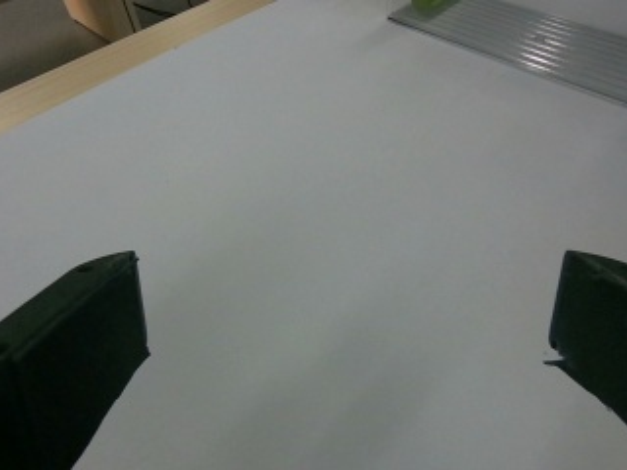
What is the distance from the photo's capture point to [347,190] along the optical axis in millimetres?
258

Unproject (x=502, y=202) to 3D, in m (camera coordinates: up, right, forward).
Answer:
(0.019, 0.111, 0.249)

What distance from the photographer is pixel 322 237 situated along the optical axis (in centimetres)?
23.7

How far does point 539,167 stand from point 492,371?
0.472 ft

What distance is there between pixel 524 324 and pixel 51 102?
388mm

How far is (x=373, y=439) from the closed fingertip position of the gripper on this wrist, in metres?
0.10

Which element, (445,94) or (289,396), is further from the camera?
(445,94)

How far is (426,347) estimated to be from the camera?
19.5cm

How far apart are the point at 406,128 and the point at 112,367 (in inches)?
10.25

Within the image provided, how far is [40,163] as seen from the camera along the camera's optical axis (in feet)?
0.92

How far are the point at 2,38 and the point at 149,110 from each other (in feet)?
6.72

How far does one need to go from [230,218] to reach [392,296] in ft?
0.34

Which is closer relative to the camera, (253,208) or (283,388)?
(283,388)

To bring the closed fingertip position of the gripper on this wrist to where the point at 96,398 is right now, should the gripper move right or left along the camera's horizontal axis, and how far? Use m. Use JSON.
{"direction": "left", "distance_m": 0.045}

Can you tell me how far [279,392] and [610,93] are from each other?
31.5cm

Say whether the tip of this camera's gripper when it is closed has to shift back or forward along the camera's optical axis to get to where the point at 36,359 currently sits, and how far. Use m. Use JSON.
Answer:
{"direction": "back", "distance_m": 0.057}

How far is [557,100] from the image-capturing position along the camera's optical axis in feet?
1.01

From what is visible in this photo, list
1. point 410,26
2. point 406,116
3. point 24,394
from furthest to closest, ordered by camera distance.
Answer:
point 410,26, point 406,116, point 24,394

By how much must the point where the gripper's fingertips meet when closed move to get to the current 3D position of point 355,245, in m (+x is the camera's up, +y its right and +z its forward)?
(0.002, 0.013, 0.119)

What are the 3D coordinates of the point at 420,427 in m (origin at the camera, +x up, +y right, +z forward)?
(-0.079, 0.044, 0.174)

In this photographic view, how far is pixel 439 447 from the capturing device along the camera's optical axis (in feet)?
0.55

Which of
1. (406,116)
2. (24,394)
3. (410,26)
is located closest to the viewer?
(24,394)

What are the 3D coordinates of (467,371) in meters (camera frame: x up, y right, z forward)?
(-0.060, 0.068, 0.188)

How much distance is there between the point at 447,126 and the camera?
294mm

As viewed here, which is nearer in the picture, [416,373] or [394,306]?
[416,373]

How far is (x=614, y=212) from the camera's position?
0.24m

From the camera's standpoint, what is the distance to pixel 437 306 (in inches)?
8.21
